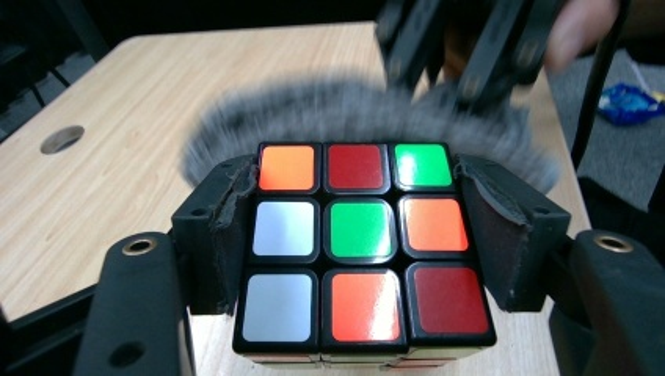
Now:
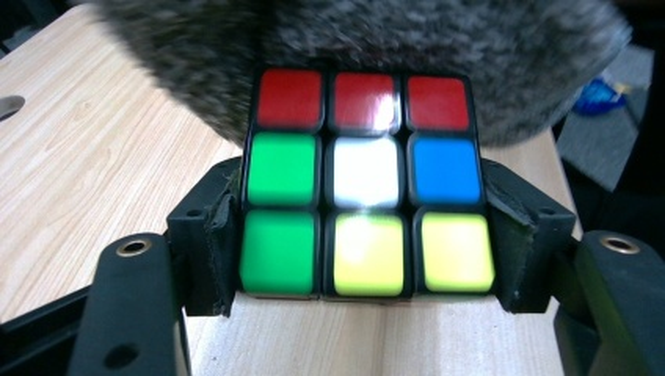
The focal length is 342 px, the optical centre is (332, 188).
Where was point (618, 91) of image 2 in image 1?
[657, 100]
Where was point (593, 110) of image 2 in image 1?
[630, 119]
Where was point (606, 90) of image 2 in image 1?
[642, 98]
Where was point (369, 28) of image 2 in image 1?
moved
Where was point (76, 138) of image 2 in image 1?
[128, 164]
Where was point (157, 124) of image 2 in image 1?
hidden
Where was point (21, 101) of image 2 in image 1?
[81, 130]
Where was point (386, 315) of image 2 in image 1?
hidden
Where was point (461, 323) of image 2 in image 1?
hidden
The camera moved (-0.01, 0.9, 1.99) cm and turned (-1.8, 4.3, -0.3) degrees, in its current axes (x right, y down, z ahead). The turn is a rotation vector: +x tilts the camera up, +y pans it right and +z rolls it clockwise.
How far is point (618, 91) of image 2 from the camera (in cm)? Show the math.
Same point in image 1: (657, 100)
Lens distortion: small
Corrected for the turn = (657, 100) rotated by (1.8, -4.3, 0.3) degrees = (614, 96)
Disparity in y = 96 − 91 = 5 px, too small to triangulate
Depth by eye ≈ 127.1 cm
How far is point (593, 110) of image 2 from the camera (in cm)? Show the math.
Same point in image 1: (630, 119)
Lens distortion: small
Corrected for the turn = (630, 119) rotated by (1.8, -4.3, 0.3) degrees = (590, 114)
Disparity in y = 114 − 110 = 4 px, too small to triangulate
Depth by eye ≈ 126.0 cm
